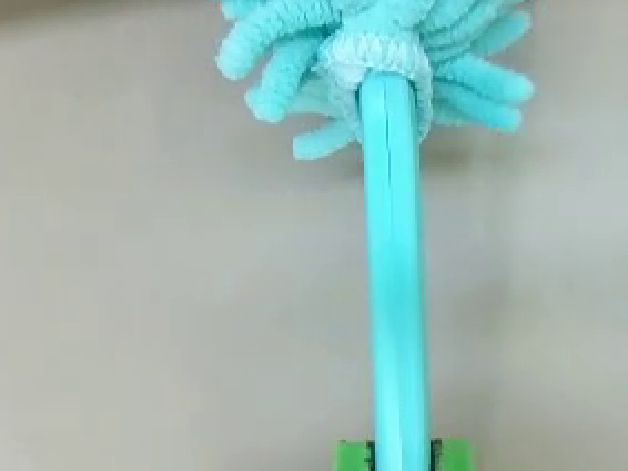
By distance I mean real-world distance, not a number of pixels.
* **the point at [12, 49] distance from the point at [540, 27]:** 199 millimeters
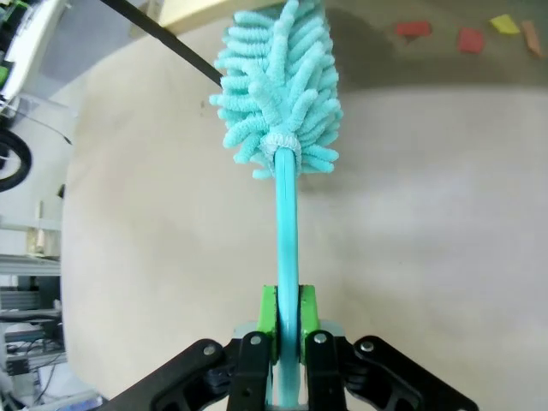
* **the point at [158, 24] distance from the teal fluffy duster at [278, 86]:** 104 millimeters
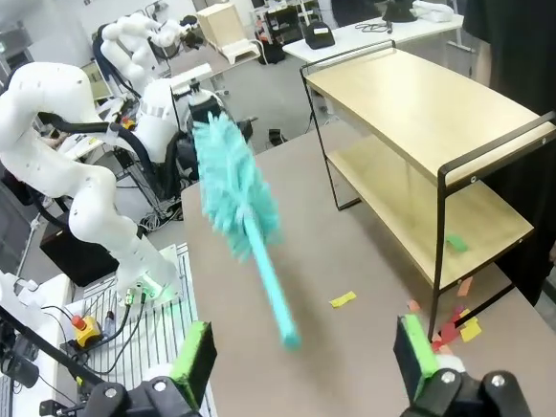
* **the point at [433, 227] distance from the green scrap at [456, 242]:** 48 millimeters
